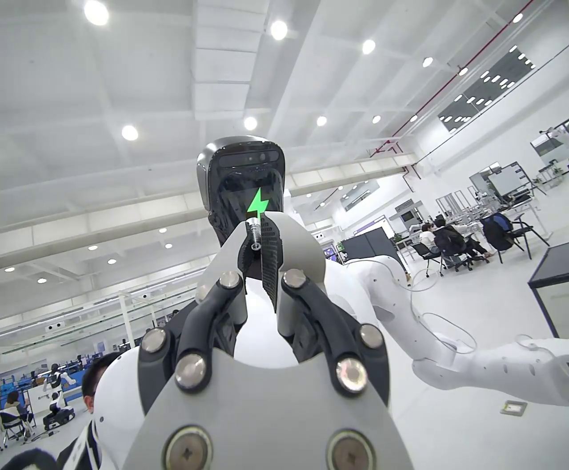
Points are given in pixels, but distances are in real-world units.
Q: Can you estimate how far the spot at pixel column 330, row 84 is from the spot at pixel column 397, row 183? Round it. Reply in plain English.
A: Roughly 13 feet.
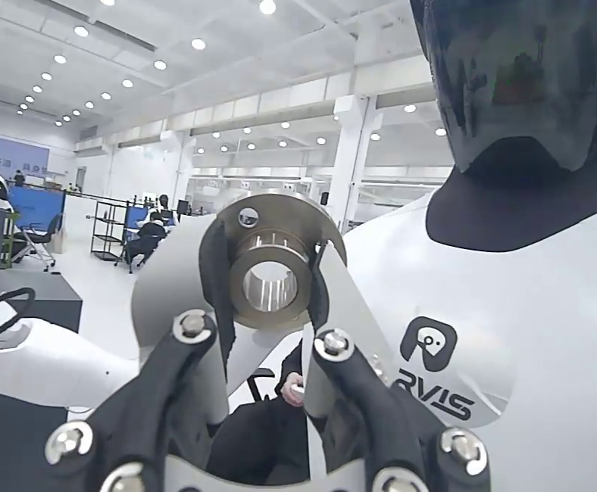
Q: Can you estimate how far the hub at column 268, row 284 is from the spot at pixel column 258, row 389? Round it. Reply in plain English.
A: Roughly 5 feet.
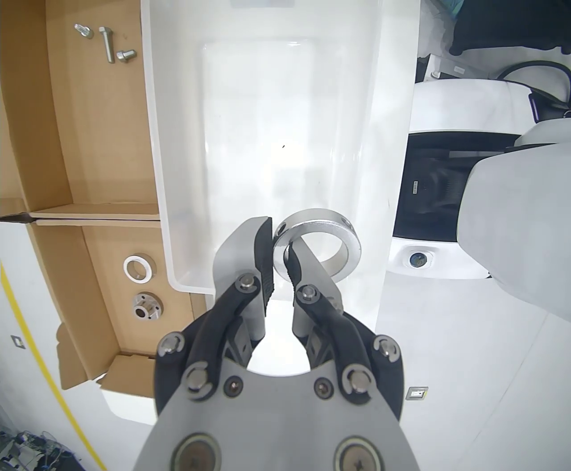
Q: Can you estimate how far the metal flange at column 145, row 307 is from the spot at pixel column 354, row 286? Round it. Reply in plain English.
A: Roughly 1 foot.
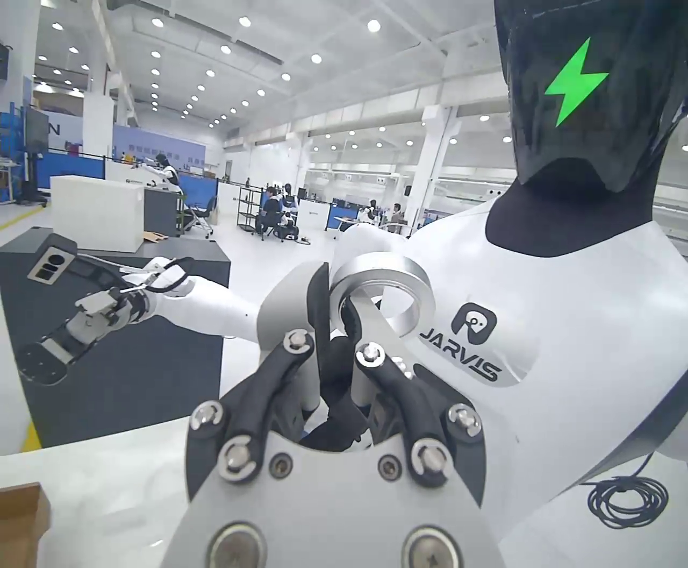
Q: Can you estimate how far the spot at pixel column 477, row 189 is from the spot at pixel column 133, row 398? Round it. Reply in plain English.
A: Roughly 22 feet.
